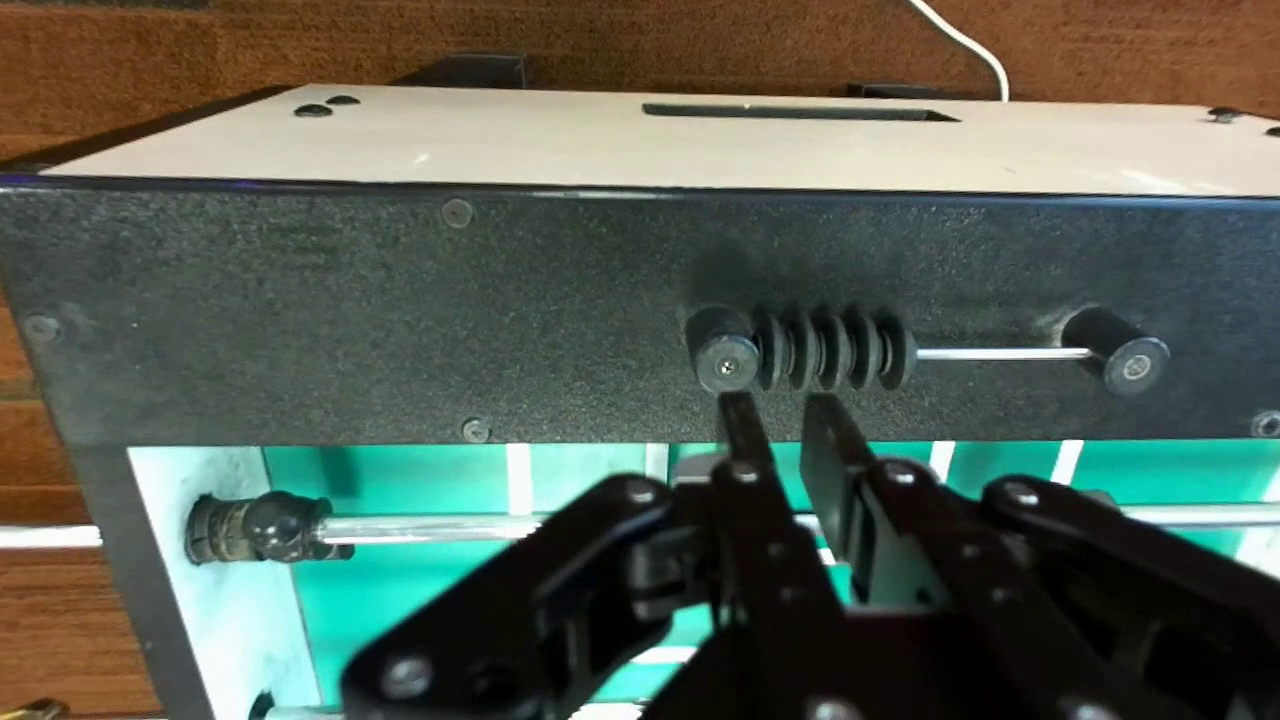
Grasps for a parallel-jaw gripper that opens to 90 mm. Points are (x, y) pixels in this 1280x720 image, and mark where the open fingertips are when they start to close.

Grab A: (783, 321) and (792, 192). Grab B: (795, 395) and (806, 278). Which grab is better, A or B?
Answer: B

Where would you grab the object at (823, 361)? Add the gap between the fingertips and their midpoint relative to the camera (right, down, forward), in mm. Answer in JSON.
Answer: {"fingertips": [[781, 386], [803, 281]], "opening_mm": 48, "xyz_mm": [61, -11, 306]}

